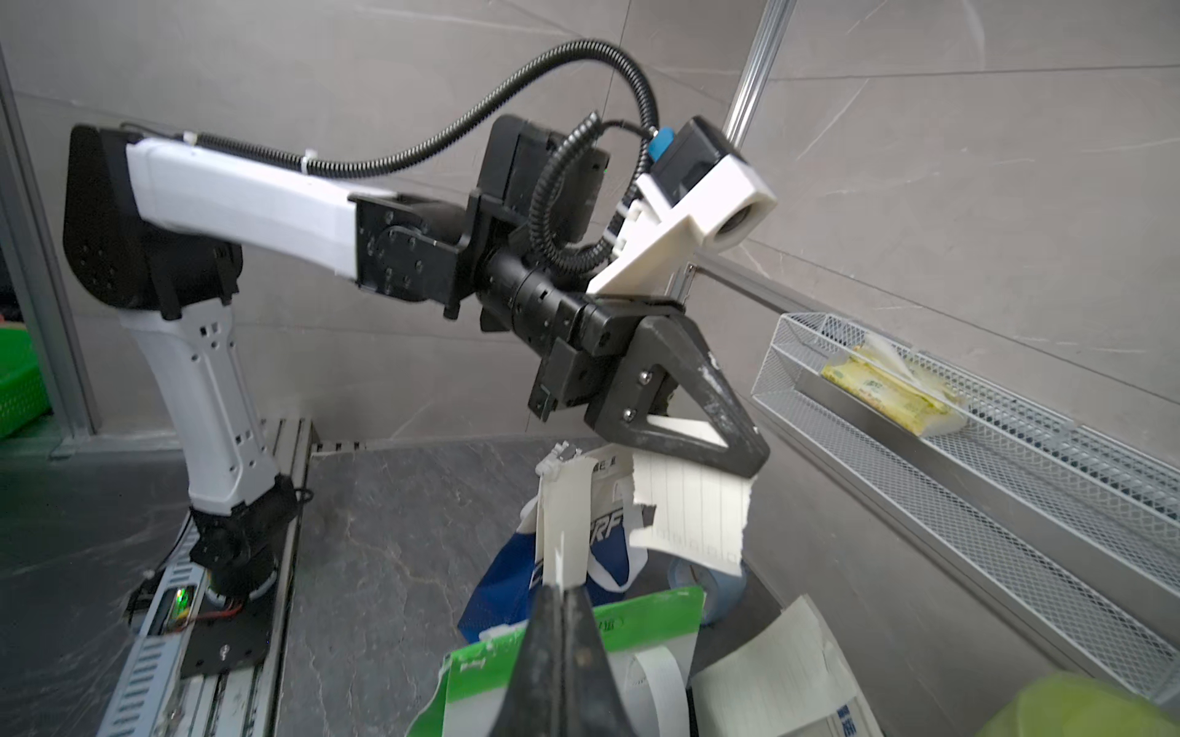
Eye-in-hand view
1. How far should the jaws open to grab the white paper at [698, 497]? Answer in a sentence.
That'd be about 5.5 cm.
